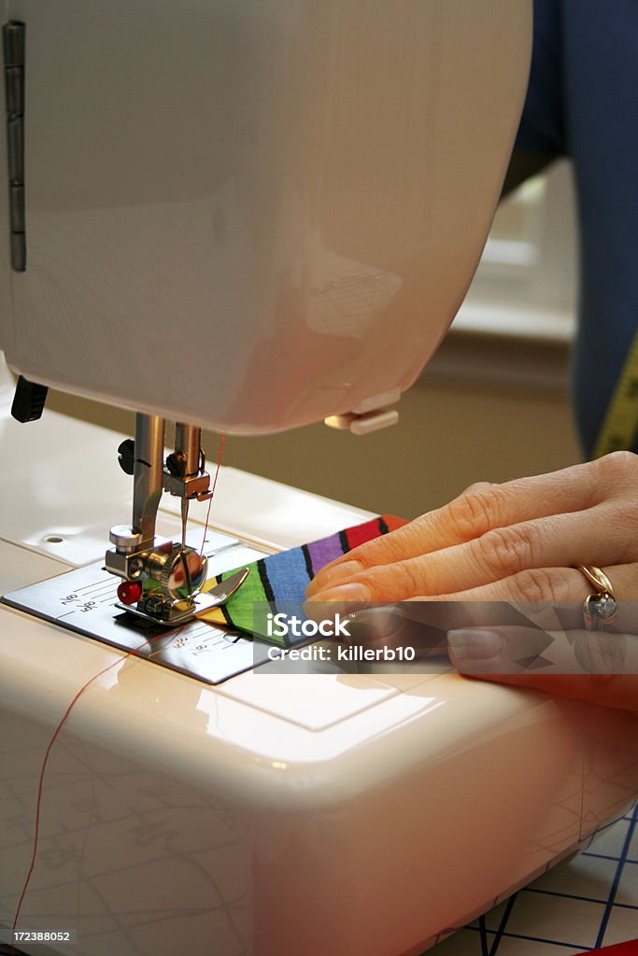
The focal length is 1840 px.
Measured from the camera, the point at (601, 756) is 43 cm away.
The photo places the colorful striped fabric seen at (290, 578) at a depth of 45 cm.
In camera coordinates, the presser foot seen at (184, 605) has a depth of 43 cm.
